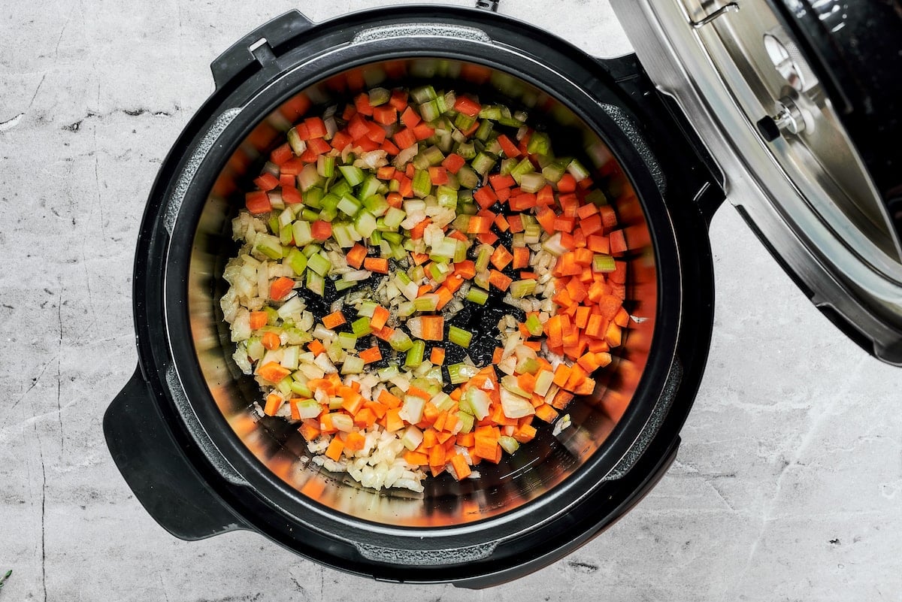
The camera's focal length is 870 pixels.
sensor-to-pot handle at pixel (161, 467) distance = 428 mm
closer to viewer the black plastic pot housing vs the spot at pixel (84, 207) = the black plastic pot housing
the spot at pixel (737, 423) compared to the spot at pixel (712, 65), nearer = the spot at pixel (712, 65)
